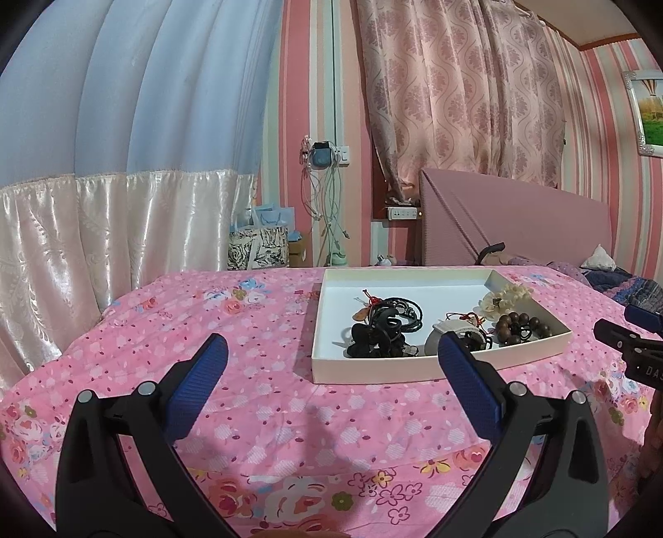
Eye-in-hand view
The spot at pixel (502, 201) lies at roughly 1118 mm from the camera.
From where the picture was taken, the spot at pixel (143, 361) is about 215 mm away.
The vector from the spot at pixel (272, 366) to the spot at pixel (502, 201) has a length of 1381 mm.
Of the spot at pixel (343, 213) and the spot at pixel (215, 342), the shallower in depth is the spot at pixel (215, 342).
The spot at pixel (363, 92) has a depth from the camera of 1034 mm.
The spot at pixel (272, 366) sits 250 mm from the camera.
The spot at pixel (274, 123) lies at roughly 1077 mm from the camera.
